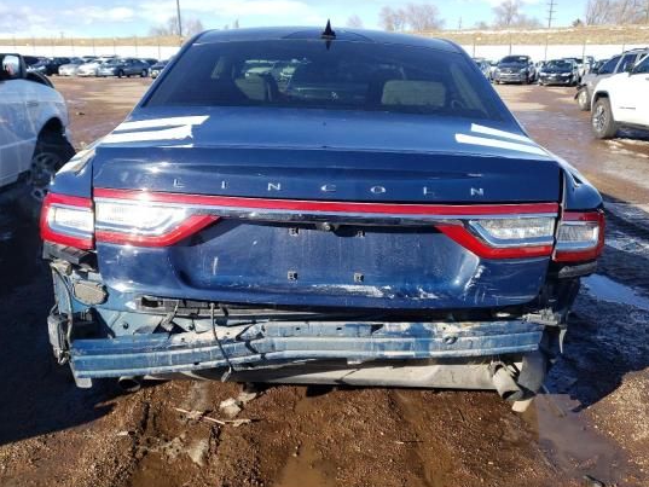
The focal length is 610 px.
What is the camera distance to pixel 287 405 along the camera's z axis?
2.99m

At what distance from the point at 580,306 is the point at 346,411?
214 centimetres

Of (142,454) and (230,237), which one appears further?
(142,454)

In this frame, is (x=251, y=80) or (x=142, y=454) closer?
(x=142, y=454)

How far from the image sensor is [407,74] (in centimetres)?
324

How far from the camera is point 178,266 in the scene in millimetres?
2152

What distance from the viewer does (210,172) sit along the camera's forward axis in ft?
6.70

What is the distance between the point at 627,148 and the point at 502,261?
36.7 feet

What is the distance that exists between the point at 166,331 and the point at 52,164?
4.70 m

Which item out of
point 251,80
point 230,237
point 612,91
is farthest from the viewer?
point 612,91

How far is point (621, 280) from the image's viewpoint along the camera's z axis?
185 inches

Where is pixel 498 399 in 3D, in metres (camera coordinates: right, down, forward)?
(0.89, 0.80, 3.09)

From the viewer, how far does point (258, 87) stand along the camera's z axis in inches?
122

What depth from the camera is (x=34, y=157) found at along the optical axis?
5.97m

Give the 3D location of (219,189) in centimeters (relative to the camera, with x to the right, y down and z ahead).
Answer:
(-35, -18, 204)

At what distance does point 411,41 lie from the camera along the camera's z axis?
366 cm

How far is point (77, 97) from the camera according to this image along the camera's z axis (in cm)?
2433

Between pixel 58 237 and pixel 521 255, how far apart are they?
167cm

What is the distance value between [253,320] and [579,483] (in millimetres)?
1497

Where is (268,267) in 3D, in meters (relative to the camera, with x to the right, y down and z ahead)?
(-0.20, 0.09, 2.16)

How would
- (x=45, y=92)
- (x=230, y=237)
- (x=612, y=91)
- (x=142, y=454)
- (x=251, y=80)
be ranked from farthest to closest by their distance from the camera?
(x=612, y=91) → (x=45, y=92) → (x=251, y=80) → (x=142, y=454) → (x=230, y=237)

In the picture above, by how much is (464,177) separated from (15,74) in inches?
182
